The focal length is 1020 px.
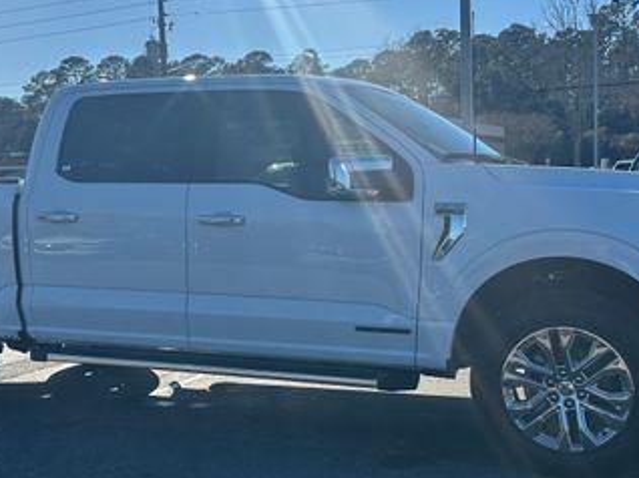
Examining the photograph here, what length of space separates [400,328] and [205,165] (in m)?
1.56

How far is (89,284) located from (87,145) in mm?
888

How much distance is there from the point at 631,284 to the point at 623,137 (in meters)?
65.8

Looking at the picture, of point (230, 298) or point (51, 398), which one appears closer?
point (230, 298)

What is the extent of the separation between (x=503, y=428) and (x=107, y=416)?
9.44 ft

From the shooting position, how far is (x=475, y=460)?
18.4ft

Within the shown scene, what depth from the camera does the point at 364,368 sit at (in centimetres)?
562

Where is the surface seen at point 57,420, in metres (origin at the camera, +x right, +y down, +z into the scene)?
(-1.76, 1.22, 6.80)

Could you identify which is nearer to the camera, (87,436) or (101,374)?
(87,436)

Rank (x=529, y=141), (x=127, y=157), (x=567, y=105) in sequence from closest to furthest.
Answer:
(x=127, y=157)
(x=529, y=141)
(x=567, y=105)

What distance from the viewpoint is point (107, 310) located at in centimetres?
627

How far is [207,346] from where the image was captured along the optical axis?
5.98 metres

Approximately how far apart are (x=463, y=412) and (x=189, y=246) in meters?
2.20

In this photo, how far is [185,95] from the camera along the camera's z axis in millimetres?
6330

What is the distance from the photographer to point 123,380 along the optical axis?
7849mm

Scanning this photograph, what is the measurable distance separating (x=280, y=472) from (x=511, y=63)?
7340 centimetres

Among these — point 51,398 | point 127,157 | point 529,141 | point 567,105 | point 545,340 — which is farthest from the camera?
point 567,105

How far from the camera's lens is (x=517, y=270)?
5370 mm

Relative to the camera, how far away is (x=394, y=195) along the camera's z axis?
551cm

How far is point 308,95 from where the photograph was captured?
598 cm

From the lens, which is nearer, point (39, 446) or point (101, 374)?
point (39, 446)

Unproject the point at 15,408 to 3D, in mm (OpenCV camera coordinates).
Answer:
(-2154, 1201, 7179)

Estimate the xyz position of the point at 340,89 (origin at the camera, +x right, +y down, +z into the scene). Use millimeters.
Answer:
(122, -874, 5985)
